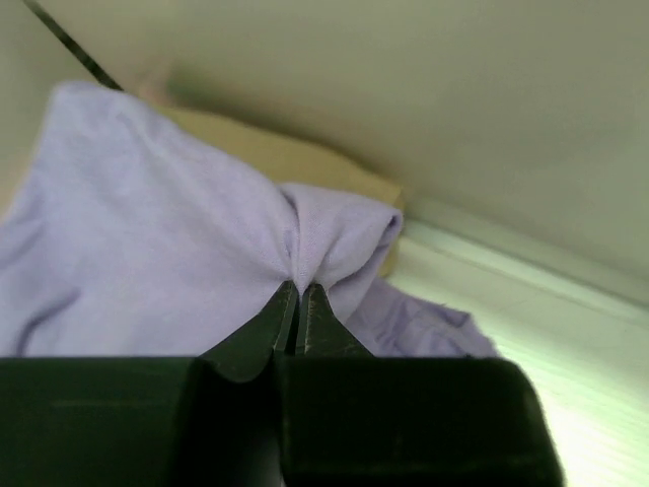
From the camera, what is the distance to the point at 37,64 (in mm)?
315

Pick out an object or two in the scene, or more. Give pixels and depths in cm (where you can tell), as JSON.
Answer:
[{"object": "lavender t-shirt", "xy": [183, 254]}, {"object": "tan t-shirt", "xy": [274, 157], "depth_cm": 24.5}]

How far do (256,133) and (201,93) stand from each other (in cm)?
6.7

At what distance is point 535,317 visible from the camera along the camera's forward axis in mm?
237

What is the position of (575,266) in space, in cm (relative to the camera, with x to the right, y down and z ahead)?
(15.4, 1.1, 23.5)

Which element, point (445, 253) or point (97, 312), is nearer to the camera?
point (97, 312)

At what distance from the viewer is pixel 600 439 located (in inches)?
8.11

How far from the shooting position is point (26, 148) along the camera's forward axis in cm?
33.6

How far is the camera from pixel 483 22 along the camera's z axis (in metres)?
0.128

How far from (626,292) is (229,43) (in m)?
0.266

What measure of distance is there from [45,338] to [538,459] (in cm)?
24.9

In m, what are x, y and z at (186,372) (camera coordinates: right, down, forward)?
(-0.012, 0.011, 0.035)

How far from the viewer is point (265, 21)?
182mm

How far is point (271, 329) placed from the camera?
0.319ft

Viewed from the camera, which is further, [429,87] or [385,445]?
[429,87]

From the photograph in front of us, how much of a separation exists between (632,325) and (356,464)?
26.4 centimetres

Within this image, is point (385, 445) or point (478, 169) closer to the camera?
point (385, 445)

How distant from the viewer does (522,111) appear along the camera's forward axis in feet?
0.503
